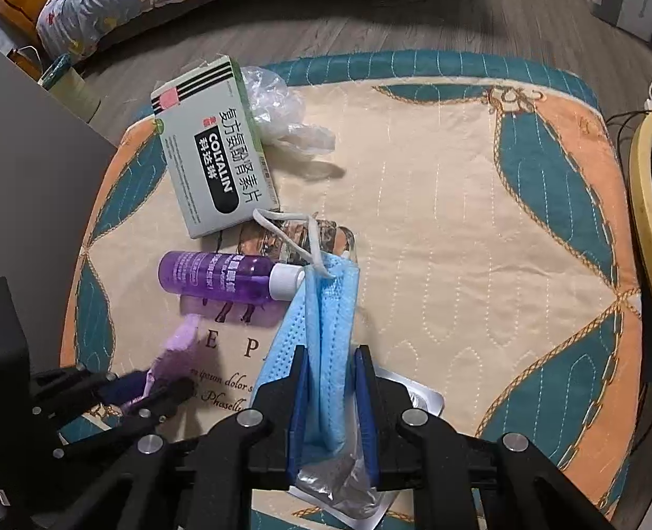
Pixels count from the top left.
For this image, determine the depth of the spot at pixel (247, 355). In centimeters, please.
It's about 20.7 centimeters away.
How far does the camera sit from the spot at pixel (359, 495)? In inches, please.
Depth: 5.9 inches.
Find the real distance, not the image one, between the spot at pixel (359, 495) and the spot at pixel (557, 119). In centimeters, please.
29.1 centimeters
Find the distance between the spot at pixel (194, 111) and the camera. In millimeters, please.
207 millimeters from the camera.
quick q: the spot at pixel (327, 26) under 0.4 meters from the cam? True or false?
false
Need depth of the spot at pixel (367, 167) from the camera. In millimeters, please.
224 millimeters.
